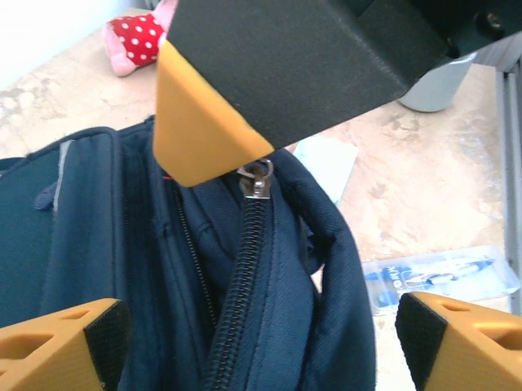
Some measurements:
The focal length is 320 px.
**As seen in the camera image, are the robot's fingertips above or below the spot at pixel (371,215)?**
below

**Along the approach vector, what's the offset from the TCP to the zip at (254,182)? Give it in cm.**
3

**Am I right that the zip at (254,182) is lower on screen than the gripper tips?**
no

